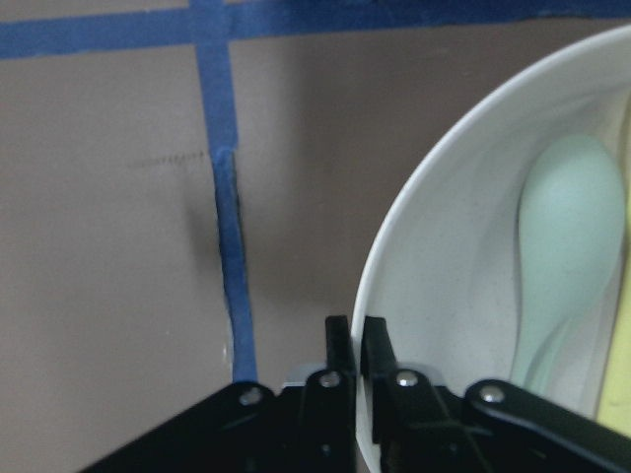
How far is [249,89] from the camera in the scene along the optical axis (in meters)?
0.147

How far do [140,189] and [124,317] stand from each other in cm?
5.0

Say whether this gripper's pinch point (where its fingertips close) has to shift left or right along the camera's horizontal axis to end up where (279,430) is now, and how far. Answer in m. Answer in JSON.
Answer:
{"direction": "left", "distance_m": 0.020}

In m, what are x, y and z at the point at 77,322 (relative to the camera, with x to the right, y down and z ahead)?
(-0.090, 0.032, 0.169)

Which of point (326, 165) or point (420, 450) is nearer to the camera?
point (420, 450)

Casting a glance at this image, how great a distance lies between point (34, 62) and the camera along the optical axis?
13.8cm

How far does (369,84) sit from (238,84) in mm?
42

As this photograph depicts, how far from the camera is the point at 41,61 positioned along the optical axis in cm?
13.9

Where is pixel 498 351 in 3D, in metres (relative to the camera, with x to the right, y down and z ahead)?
(0.067, 0.045, 0.177)

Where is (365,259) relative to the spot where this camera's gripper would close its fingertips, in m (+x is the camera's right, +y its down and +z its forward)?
(0.004, -0.029, 0.011)

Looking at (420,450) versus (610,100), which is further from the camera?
(610,100)

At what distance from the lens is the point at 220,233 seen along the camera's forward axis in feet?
0.530

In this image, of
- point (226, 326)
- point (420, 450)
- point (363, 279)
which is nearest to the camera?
point (420, 450)

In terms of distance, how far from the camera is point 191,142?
150 mm

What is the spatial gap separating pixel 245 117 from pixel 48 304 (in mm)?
98

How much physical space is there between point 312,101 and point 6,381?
0.155 m

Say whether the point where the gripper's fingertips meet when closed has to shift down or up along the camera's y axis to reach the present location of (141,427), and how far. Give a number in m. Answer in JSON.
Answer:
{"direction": "down", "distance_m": 0.039}

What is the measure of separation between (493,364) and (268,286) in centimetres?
9.2

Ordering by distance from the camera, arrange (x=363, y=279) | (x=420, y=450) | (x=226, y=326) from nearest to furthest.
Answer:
(x=420, y=450) < (x=363, y=279) < (x=226, y=326)

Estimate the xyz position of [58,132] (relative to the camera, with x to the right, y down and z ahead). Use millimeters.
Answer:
(-84, -32, 146)

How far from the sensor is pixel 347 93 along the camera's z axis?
0.490ft

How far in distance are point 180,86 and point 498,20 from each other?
0.336 ft

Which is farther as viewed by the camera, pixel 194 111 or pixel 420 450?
pixel 194 111

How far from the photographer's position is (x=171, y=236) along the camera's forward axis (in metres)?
0.160

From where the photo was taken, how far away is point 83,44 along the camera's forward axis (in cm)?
13.8

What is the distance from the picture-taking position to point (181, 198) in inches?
6.16

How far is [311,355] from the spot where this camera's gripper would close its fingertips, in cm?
2.9
